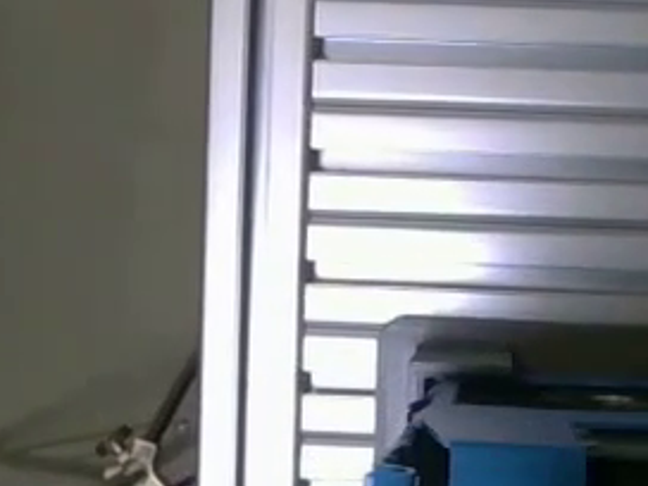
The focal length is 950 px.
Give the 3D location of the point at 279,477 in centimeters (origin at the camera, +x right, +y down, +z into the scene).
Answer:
(-1.5, 8.5, 34.7)

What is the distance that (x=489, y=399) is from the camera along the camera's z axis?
10.41 inches

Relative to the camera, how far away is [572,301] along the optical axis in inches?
12.81

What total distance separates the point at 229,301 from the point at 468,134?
104 millimetres

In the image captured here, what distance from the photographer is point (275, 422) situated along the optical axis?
0.347 m

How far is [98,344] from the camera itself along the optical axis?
1.205 meters

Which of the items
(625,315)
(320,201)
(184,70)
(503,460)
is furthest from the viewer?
(184,70)

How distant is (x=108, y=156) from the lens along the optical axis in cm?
120.5

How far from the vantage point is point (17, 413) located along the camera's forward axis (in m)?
1.226

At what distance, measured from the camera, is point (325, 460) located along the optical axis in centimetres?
34.3

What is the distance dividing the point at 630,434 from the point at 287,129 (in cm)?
18.8

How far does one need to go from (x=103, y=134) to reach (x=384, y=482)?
1.079m

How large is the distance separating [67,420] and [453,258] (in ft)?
3.192

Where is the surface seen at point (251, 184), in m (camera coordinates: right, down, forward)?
(-0.025, -0.021, 0.350)

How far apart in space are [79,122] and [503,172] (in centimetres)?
95.8

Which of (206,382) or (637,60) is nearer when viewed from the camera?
(637,60)

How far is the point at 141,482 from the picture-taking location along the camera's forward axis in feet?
3.848

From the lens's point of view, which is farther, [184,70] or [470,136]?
[184,70]

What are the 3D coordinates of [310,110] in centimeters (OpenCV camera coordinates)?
(-0.4, -4.7, 34.7)

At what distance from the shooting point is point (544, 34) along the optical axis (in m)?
0.328

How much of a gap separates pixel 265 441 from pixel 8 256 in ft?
3.122

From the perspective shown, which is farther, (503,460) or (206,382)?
(206,382)

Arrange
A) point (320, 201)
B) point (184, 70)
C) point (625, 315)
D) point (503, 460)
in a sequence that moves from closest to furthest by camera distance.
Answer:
point (503, 460) → point (625, 315) → point (320, 201) → point (184, 70)
